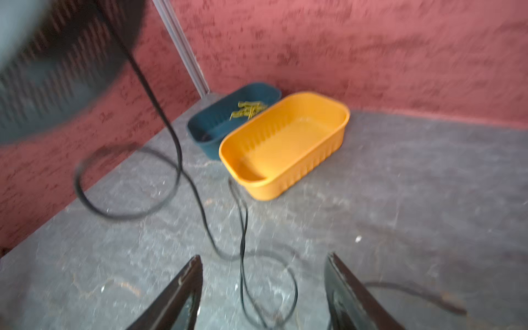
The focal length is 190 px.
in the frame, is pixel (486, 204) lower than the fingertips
No

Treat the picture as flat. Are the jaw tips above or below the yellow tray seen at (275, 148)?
Below

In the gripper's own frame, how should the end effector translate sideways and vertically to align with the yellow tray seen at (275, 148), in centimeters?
Right: 3.9 cm, then down: 8.1 cm

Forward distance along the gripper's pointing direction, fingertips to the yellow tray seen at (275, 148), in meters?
About 0.328 m

